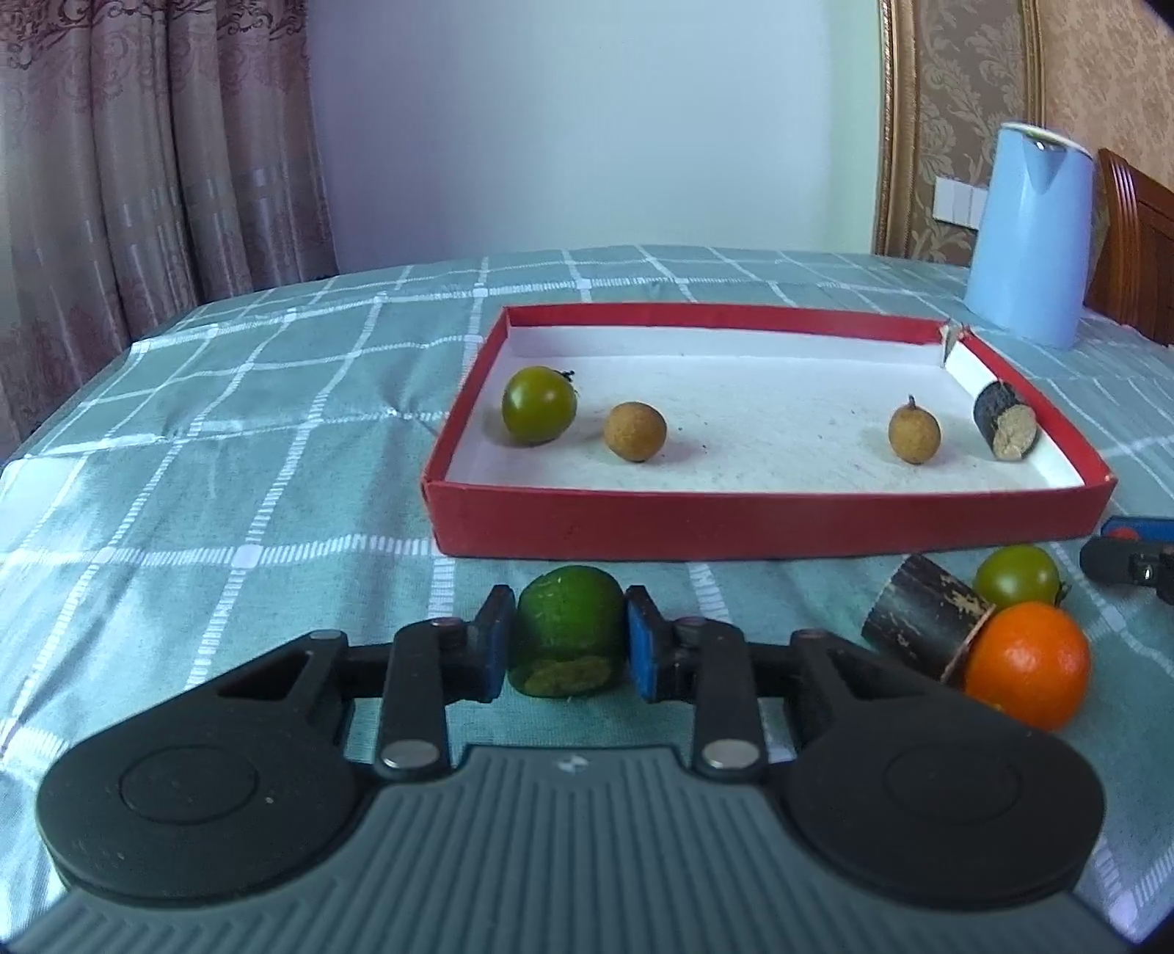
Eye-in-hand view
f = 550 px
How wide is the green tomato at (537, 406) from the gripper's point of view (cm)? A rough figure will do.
That'd be about 3 cm.

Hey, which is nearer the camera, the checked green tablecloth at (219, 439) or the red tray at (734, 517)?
The red tray, I think.

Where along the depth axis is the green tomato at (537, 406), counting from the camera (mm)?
240 mm from the camera.

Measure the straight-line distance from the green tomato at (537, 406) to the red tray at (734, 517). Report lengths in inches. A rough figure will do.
Around 4 in.

